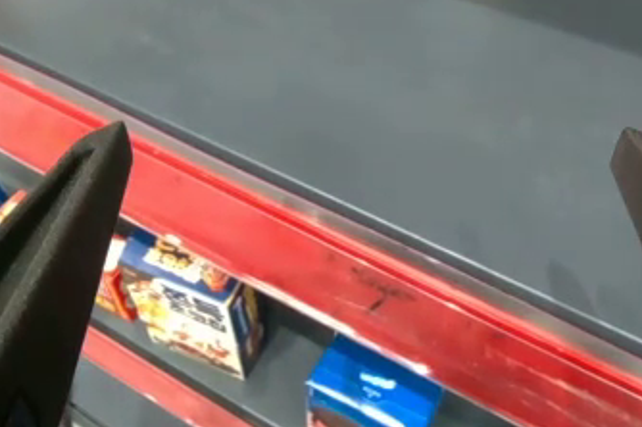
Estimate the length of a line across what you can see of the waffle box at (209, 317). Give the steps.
Physical size ≈ 14.1 cm
Opposite edges: (123, 268), (260, 346)
Size in the image = √((260 − 123)² + (346 − 268)²) = 158 px
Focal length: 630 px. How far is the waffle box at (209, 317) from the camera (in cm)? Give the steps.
Depth = focal length × physical size ÷ size in the image = 630 × 14.1 ÷ 158 = 56.2 cm
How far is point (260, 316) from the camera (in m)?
0.563
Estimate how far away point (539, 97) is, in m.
0.299
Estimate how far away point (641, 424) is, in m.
0.241
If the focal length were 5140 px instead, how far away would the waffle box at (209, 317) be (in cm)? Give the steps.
Depth = focal length × physical size ÷ size in the image = 5140 × 14.1 ÷ 158 = 458.7 cm
